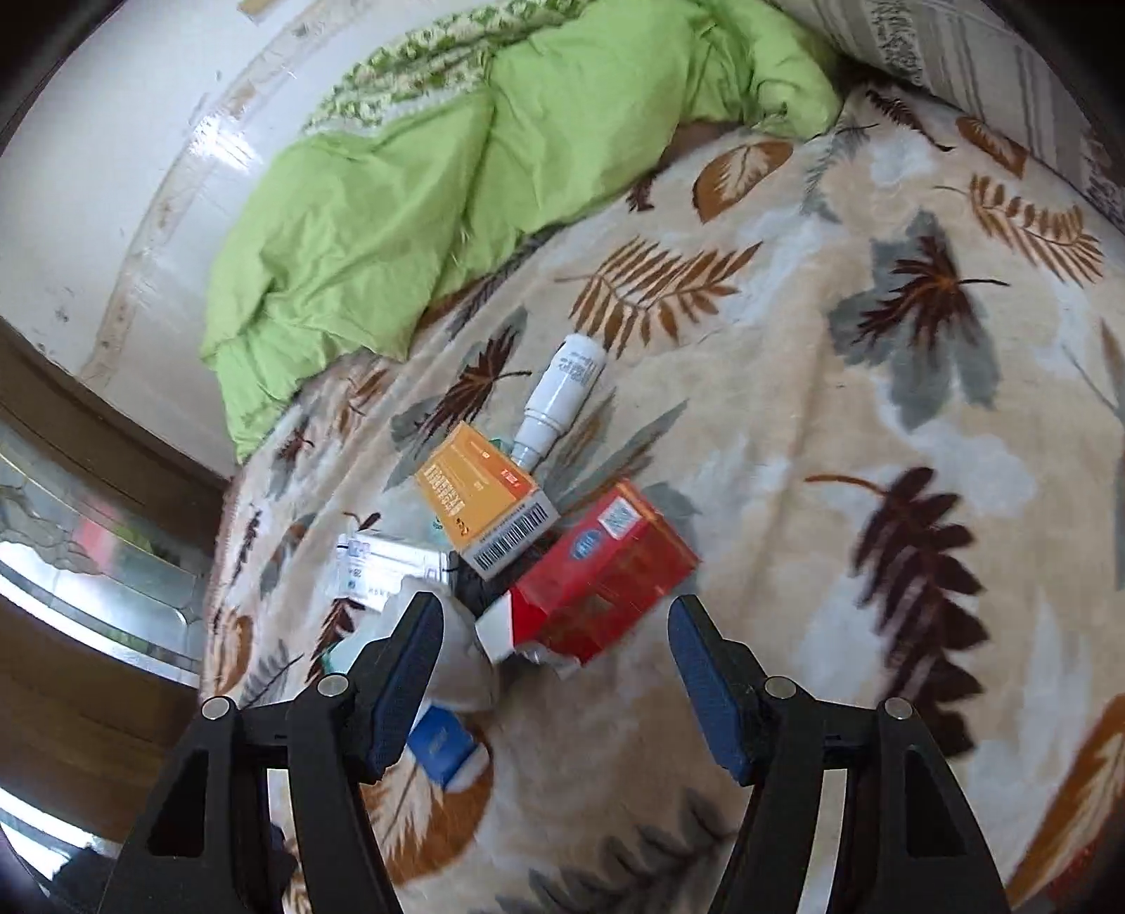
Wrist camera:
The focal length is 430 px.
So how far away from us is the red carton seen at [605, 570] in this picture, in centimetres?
15.2 cm.

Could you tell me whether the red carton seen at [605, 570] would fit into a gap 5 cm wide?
Nope.

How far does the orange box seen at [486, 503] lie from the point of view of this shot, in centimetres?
19.2 cm.

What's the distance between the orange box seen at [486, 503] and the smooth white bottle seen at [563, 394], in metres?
0.091 m.

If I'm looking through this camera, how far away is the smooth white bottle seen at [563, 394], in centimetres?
24.9 cm.

